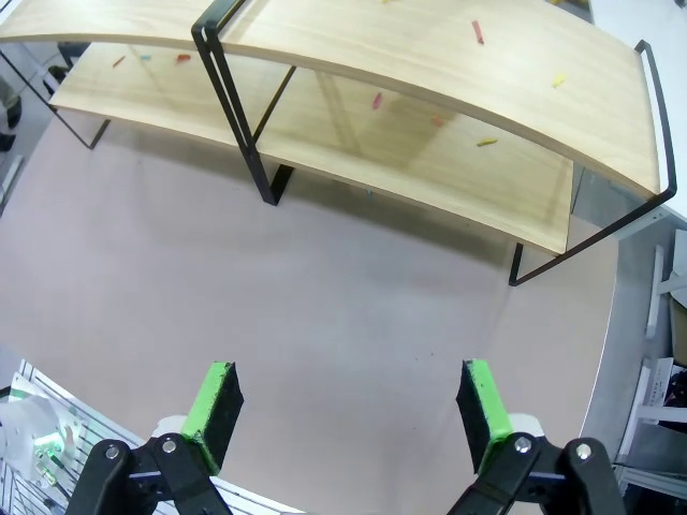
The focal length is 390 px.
I need the actual distance from the point at [446, 135] to the point at [512, 423], not the on-screen one. [cm] Spell it out. -> forty-one centimetres
Which is nearer to us in this shot, the point at [441, 234] or the point at [446, 135]? -> the point at [446, 135]
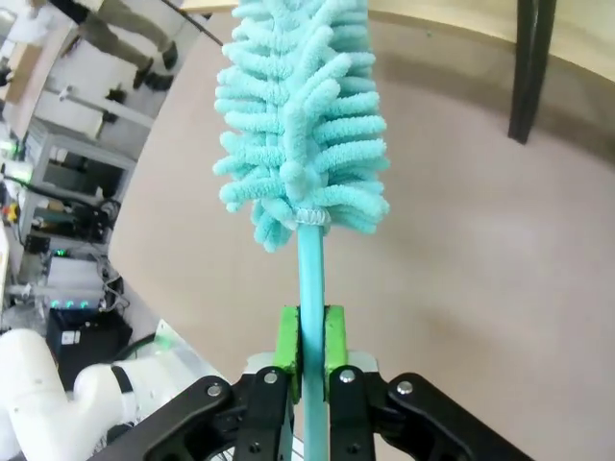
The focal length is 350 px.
I need the actual distance from the point at [141, 133] to the point at [62, 401], not the on-screen one. [cm] Spell it out. -> one hundred ninety-nine centimetres
Which is nearer to us in this shot, the point at [174, 63] or the point at [35, 264]? -> the point at [35, 264]
